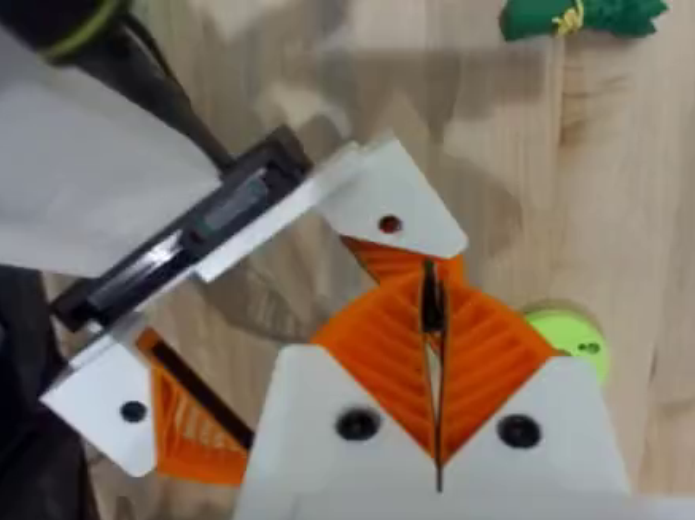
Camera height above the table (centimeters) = 40.3
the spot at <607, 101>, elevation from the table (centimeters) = 0.0
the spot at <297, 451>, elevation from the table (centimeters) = 31.3
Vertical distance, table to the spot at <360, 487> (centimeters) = 32.1
